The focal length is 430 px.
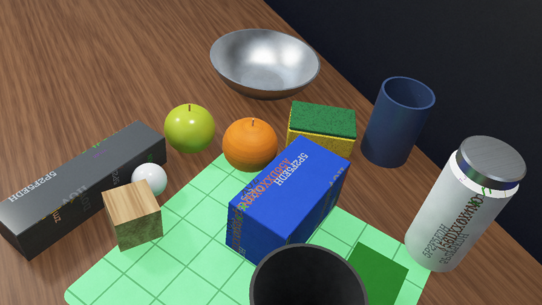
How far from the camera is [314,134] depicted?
55.2cm

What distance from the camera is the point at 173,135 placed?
512 millimetres

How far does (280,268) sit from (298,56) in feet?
1.362

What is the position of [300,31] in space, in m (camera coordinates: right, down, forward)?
(0.091, -0.369, 1.313)

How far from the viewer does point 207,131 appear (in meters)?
0.518

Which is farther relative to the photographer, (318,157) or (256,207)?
(318,157)

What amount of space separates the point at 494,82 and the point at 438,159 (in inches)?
8.91

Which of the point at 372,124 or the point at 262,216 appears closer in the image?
the point at 262,216

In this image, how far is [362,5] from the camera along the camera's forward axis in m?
1.051

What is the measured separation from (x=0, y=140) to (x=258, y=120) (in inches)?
12.38

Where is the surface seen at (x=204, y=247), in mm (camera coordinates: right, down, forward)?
(-69, 99, 453)

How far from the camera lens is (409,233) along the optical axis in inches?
18.51

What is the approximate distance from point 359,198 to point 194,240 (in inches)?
8.03

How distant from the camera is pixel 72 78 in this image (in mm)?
626

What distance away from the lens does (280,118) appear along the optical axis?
617mm

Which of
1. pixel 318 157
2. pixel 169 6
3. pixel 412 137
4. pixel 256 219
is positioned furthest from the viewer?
pixel 169 6

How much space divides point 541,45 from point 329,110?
404mm

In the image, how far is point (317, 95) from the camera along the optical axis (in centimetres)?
66.7

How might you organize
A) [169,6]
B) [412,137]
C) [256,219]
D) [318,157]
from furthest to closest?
[169,6] > [412,137] > [318,157] > [256,219]

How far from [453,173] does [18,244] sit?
0.404m

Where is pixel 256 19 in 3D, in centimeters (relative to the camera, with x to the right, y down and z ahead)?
(-2.8, -25.2, 81.6)

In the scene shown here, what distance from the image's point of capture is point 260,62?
699 millimetres

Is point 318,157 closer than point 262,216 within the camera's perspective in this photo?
No
